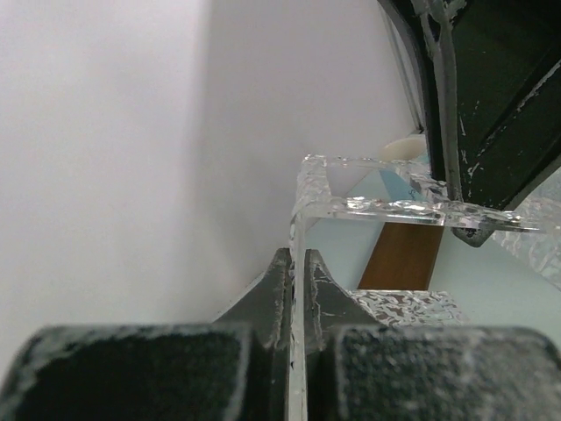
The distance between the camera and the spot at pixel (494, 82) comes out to 12.5 cm.
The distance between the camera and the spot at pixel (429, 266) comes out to 52.1 cm.
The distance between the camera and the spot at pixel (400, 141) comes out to 61.4 cm.
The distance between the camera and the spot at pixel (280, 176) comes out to 74.0 cm.
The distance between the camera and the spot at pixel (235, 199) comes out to 69.6 cm.
